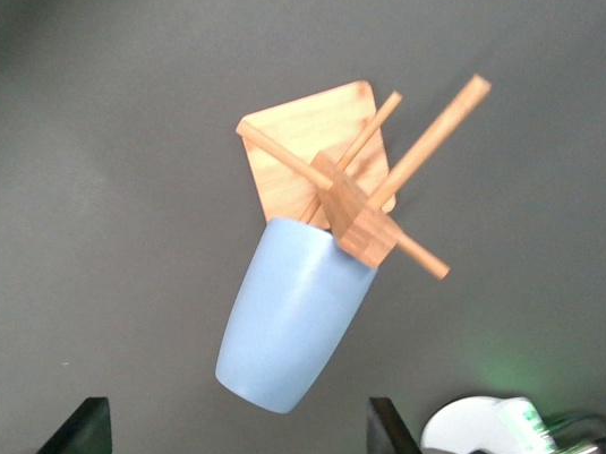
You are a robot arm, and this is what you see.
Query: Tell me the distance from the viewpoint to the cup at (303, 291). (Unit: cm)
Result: Somewhere near 24.6 cm.
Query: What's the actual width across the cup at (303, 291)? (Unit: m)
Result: Probably around 0.067 m.
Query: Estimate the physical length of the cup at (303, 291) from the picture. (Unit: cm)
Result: It's 10.8 cm long.
